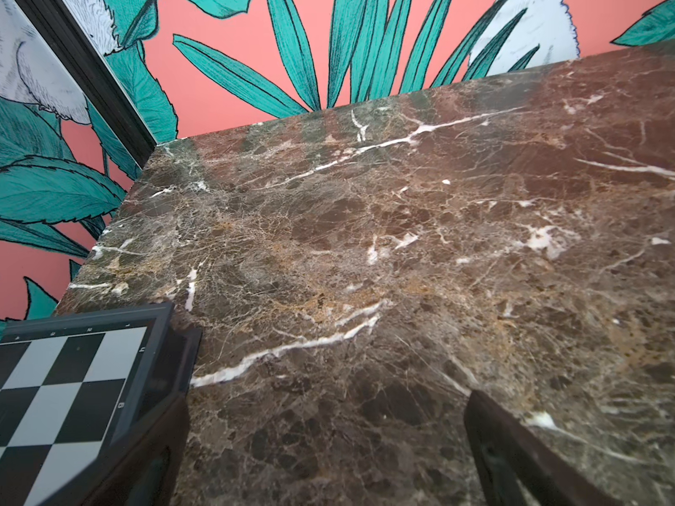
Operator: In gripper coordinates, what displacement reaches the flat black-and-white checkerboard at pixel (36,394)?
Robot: Left by 159 mm, down by 51 mm, forward by 43 mm
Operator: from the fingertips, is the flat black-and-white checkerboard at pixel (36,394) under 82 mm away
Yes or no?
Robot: No
